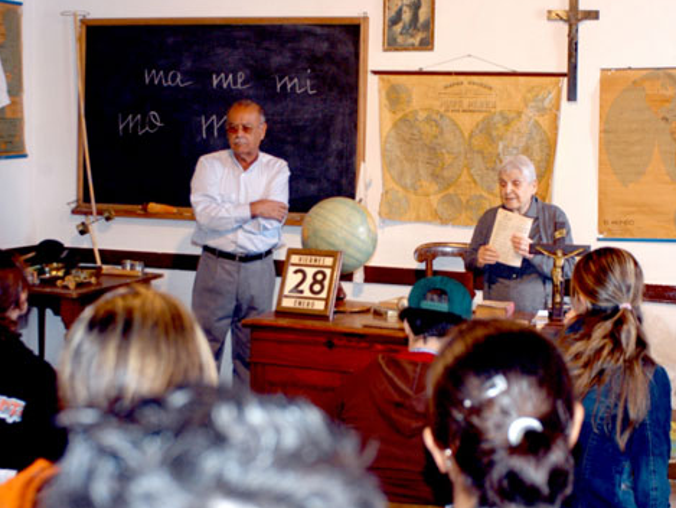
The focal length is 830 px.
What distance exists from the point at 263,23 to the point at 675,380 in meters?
3.39

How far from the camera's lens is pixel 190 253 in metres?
5.64

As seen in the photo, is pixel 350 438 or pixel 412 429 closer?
pixel 350 438

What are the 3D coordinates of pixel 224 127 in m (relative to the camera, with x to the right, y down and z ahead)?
(-0.75, -0.84, 5.52)

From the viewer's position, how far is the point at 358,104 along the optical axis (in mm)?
5207

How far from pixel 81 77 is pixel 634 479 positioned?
473 centimetres

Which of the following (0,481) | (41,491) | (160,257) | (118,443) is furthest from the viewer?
(160,257)

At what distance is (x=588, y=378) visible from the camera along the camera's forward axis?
2183 mm

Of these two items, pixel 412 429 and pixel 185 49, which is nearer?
pixel 412 429

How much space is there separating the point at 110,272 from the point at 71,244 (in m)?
0.66

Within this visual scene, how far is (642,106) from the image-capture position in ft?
15.6

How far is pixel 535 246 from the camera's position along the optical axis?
12.9 ft

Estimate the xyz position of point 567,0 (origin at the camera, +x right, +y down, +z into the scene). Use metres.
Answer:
(1.35, -1.50, 4.82)

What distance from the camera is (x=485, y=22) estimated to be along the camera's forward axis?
4957 mm

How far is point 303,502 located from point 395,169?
440 centimetres

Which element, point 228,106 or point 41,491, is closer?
point 41,491

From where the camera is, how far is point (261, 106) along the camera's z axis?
17.7ft

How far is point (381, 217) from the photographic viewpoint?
5.25 meters

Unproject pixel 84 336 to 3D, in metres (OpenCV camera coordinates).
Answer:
(-0.41, 0.14, 1.37)

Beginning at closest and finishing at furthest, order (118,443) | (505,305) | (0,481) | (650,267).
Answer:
(118,443) → (0,481) → (505,305) → (650,267)

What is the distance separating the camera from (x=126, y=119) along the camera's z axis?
5695mm

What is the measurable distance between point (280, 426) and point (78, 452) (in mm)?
270

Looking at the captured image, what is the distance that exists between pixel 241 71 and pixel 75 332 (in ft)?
13.9
